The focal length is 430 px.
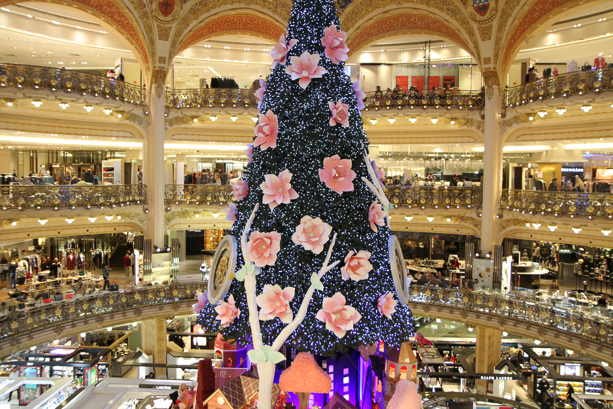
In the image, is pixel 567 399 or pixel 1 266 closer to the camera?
pixel 567 399

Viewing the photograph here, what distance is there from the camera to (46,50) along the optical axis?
1631 centimetres

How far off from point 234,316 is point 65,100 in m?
11.1

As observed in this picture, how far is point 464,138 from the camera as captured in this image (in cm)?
1561

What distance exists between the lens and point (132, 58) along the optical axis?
17344mm

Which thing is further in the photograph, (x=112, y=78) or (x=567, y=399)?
(x=112, y=78)

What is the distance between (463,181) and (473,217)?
6.01ft

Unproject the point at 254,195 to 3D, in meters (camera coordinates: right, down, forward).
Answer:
(-0.62, -0.11, 5.08)

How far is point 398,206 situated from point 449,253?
405cm

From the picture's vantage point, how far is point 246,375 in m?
5.39

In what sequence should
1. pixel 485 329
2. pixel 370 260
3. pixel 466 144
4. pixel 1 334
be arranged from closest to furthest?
pixel 370 260
pixel 1 334
pixel 485 329
pixel 466 144

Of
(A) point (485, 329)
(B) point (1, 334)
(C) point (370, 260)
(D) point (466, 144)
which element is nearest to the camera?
(C) point (370, 260)

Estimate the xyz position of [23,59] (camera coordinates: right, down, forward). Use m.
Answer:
(-11.37, -5.82, 17.09)

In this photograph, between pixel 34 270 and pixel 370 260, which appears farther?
pixel 34 270

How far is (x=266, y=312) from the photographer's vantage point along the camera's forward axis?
4.33 metres

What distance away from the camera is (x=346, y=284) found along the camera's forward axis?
4.82 meters

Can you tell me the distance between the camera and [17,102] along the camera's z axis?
13258 millimetres

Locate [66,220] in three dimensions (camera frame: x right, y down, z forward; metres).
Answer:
(-7.65, 0.50, 13.57)

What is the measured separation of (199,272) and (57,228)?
5.31 meters

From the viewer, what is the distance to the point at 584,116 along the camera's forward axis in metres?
13.9

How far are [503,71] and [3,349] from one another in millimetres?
16212

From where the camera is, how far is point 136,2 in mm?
14023

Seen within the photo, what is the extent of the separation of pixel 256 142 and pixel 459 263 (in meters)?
14.4
